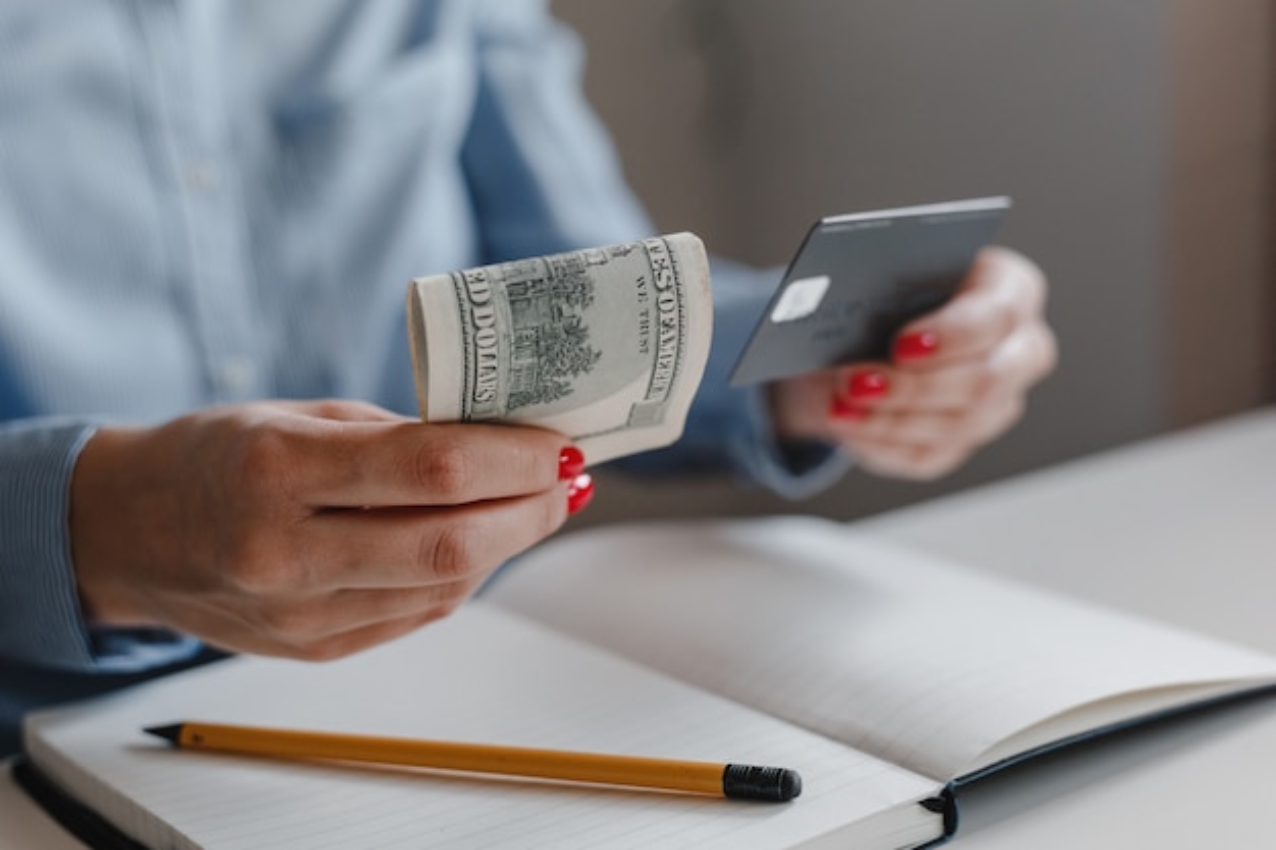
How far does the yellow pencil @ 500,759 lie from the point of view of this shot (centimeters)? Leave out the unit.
53.5

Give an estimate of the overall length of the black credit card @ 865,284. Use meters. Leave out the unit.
0.083

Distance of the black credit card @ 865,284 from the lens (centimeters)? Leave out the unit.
60.9

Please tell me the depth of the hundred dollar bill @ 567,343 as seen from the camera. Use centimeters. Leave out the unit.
51.5

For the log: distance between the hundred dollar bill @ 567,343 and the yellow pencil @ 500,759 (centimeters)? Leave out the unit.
9.6

